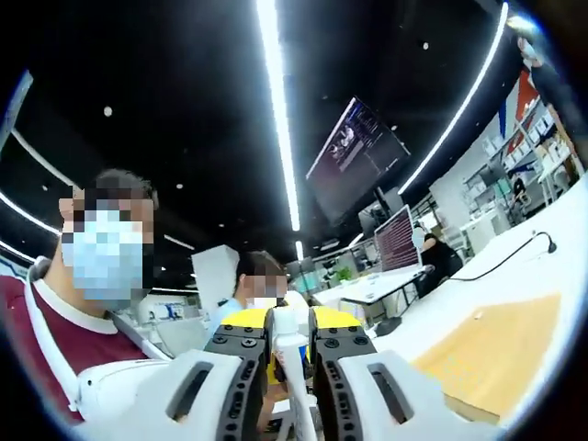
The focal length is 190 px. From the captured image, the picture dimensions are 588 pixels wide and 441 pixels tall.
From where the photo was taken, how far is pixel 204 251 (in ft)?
15.273

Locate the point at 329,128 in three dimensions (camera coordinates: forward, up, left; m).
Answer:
(2.536, 1.327, -0.547)

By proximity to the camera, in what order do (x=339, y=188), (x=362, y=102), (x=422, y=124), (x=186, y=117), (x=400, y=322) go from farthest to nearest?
(x=422, y=124) > (x=186, y=117) > (x=339, y=188) > (x=362, y=102) > (x=400, y=322)

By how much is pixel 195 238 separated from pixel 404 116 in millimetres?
4853

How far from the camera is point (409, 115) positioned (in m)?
2.433

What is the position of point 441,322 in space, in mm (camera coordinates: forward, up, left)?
(315, -248, -364)

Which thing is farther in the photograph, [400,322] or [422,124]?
[422,124]

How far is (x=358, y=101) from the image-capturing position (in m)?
0.668

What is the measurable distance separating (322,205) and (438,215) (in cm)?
526.5

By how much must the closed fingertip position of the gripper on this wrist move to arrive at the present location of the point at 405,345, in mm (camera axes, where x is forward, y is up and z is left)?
(182, -226, -244)

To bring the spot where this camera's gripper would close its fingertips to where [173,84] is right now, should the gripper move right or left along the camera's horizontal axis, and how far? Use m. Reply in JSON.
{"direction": "left", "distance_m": 1.187}

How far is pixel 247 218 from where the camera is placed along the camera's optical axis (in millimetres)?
3921

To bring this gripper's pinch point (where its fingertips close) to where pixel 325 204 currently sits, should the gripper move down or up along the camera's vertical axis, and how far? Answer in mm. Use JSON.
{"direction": "up", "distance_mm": 143}

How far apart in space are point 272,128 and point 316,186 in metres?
1.529

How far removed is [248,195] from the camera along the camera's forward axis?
3297 mm

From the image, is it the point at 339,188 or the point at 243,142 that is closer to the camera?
the point at 339,188

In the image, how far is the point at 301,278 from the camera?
14.161ft

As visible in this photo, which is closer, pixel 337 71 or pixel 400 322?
pixel 400 322

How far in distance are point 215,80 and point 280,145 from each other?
3.624ft

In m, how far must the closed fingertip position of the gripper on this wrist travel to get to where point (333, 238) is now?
5.690

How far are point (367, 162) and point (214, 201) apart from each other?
9.681ft

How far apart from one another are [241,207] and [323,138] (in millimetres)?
1918

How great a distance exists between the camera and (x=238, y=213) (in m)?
3.683

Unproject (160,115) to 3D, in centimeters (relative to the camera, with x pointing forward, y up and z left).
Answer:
(153.1, 114.9, 143.4)

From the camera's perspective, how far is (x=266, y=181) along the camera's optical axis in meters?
3.110

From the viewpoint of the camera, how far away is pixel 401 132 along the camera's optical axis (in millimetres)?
2776

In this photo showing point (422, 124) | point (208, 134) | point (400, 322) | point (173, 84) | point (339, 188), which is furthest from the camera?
point (422, 124)
